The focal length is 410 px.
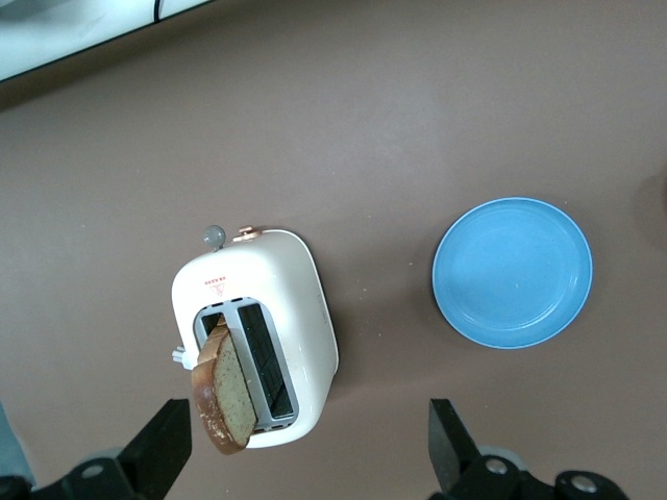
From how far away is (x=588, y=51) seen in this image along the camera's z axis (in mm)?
483

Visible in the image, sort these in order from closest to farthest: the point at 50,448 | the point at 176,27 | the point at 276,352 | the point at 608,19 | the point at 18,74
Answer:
the point at 276,352 < the point at 608,19 < the point at 176,27 < the point at 18,74 < the point at 50,448

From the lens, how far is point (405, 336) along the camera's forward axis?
0.569 metres

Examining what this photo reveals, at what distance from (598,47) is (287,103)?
0.387m

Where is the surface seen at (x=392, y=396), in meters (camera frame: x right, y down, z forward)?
(0.081, 0.206, 0.587)

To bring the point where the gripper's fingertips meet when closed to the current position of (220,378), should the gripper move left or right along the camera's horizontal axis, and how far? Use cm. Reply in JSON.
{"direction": "left", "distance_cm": 9.8}

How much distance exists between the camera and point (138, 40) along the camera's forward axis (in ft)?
1.770

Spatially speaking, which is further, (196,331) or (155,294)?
(155,294)

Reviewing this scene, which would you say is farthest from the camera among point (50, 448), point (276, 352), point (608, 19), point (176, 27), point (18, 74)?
point (50, 448)

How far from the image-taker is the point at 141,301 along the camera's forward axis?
606 mm

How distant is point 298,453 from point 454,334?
303 millimetres

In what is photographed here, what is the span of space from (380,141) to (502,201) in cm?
17.3

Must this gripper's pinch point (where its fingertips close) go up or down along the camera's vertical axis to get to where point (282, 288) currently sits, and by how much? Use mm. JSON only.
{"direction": "up", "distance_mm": 28}

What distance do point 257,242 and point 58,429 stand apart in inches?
20.64

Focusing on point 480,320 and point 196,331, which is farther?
point 480,320

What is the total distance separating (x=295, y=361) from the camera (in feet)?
1.377

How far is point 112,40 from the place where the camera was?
1.783ft

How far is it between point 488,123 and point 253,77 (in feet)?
1.016

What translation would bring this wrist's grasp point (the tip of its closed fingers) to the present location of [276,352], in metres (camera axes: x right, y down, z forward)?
(-0.052, 0.039, 0.252)

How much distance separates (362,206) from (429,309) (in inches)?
6.71

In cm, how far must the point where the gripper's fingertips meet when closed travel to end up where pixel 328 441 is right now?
49.9

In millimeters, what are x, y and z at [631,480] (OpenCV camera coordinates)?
(415, 319, 567)

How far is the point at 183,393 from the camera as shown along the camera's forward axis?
62.5 centimetres

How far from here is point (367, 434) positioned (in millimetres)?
602

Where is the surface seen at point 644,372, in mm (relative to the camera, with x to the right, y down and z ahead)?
(415, 159, 540)

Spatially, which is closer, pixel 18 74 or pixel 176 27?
pixel 176 27

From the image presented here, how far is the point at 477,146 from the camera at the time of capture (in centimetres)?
51.6
